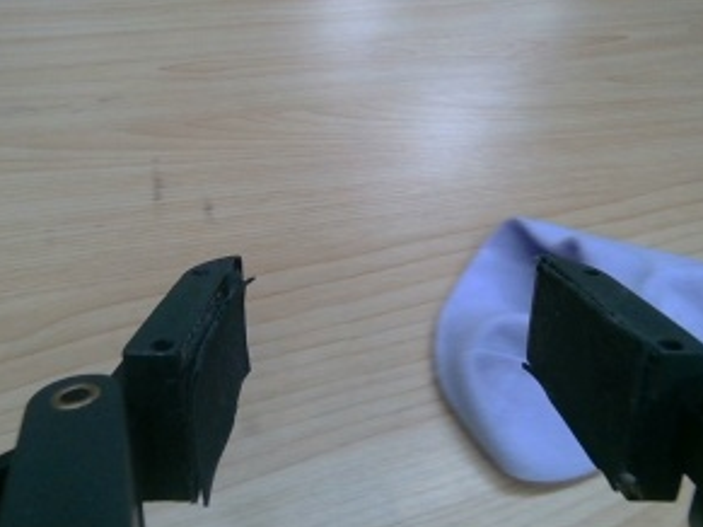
**Depth reading at point (346, 56), in inches? Number only.**
12.6

**At what distance from the camera does point (254, 252) appear, in inches? Number only.**
8.3

**Give me the range from the camera to point (49, 255). Use inches. Number only.**
7.8

**Tell me if point (510, 443) is beyond 3in from the camera.**
Yes.

